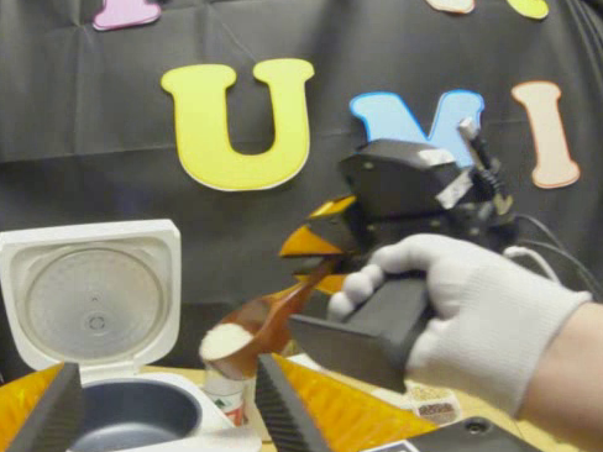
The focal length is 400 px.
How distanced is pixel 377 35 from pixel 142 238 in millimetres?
808

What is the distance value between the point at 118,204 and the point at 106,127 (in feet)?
0.717

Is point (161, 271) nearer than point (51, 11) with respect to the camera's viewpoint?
Yes

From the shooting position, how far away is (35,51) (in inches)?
30.74

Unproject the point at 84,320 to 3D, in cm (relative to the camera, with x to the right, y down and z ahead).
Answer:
(-30.6, 16.9, 50.4)

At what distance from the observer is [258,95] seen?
0.889 metres

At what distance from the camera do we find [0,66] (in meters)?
0.757

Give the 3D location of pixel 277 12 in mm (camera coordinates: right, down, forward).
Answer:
(-21, -607, 878)

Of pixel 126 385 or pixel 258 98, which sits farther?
pixel 258 98

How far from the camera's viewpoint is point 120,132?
33.05 inches

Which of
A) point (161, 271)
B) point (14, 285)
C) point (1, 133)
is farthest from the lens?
point (1, 133)

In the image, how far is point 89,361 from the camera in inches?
20.95

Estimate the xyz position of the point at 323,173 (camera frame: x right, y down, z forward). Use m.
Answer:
(0.052, -0.134, 0.905)

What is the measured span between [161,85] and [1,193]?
521 mm

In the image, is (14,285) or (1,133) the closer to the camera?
(14,285)

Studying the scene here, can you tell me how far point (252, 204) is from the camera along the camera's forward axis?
890mm

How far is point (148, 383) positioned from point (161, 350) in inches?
2.66

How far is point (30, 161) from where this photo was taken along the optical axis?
794mm

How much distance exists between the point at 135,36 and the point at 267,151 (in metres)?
0.483

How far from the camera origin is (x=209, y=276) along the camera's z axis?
2.907ft

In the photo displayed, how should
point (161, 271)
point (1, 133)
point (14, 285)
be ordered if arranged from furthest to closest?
point (1, 133) → point (161, 271) → point (14, 285)

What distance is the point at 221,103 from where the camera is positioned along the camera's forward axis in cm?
86.2

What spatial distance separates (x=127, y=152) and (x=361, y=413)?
883 millimetres
